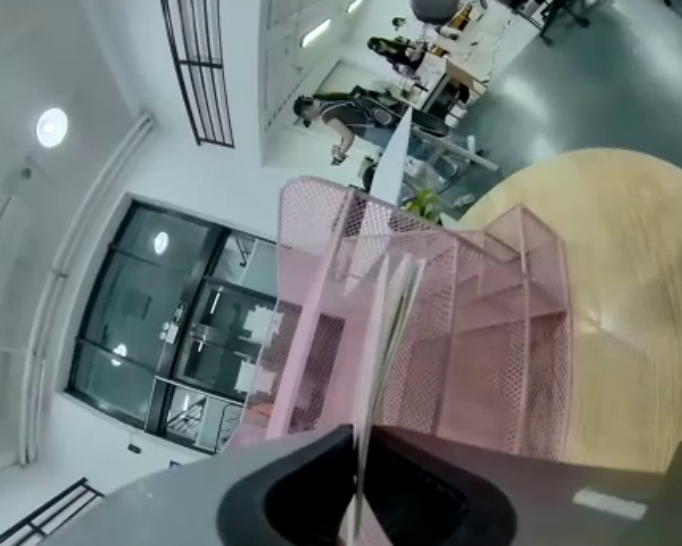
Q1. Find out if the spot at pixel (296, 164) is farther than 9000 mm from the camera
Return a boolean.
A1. false

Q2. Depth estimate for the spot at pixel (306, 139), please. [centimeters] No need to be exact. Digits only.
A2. 422

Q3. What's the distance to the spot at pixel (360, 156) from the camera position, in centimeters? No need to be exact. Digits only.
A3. 434

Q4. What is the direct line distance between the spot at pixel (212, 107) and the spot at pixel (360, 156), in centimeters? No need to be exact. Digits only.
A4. 258

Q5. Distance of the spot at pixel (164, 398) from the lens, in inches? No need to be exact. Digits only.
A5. 106

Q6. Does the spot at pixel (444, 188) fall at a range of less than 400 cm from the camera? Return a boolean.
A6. true

